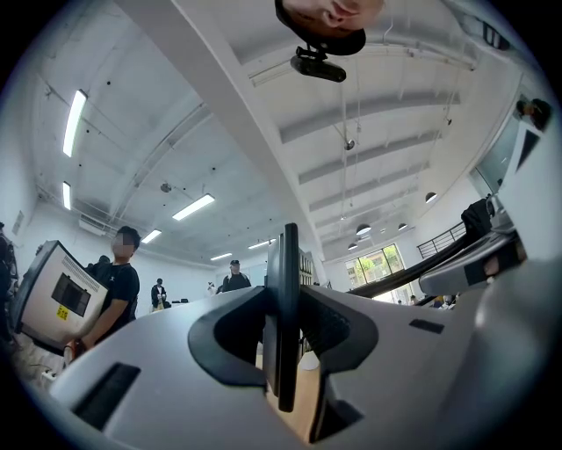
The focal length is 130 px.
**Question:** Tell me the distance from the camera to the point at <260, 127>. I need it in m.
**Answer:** 0.92 m

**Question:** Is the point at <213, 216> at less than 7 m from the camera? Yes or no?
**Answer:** yes

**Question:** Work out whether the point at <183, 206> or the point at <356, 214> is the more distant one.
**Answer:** the point at <356, 214>

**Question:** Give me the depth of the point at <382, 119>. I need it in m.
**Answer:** 2.16 m

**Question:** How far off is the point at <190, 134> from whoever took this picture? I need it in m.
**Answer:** 1.89 m

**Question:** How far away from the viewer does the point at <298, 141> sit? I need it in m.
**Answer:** 2.60 m

